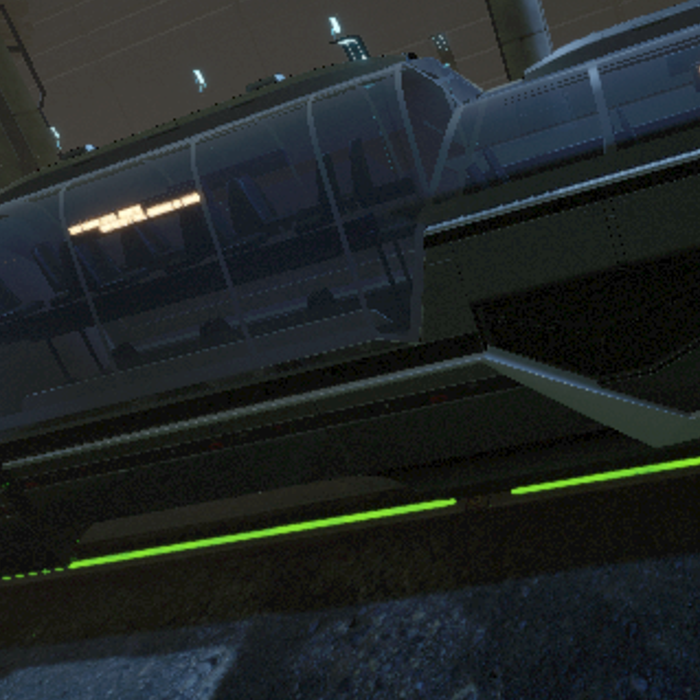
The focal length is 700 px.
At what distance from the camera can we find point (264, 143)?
25976 mm

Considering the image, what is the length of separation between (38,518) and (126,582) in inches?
77.0

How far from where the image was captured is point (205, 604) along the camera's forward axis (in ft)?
34.7

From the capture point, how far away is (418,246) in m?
7.16

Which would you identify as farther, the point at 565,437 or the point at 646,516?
the point at 646,516

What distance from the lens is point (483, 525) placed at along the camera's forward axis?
9.57m

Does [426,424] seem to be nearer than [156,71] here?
Yes

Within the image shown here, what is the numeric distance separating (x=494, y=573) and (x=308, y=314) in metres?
4.19

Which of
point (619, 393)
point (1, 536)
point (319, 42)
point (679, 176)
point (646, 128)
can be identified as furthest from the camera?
point (319, 42)

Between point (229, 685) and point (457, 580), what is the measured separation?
9.65ft

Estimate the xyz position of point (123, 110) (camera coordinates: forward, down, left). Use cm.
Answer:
(2756, -910, 828)

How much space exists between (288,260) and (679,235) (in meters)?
4.11

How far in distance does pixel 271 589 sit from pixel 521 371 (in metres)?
5.21

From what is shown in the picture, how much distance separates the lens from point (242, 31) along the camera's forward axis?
2473cm

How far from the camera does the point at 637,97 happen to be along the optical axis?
21.6 meters

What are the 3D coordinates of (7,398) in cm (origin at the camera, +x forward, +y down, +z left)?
(1085, 64, 474)

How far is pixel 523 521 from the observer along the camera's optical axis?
9.29 m

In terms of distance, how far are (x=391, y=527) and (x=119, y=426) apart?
3889 millimetres

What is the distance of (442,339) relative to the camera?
24.4ft

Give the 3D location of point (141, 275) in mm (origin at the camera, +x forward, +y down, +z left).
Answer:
(9273, -967, 2537)

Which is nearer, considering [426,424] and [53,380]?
[426,424]

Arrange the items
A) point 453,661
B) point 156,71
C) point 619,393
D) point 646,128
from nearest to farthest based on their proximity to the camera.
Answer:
1. point 619,393
2. point 453,661
3. point 646,128
4. point 156,71

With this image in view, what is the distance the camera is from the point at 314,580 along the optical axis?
32.9ft
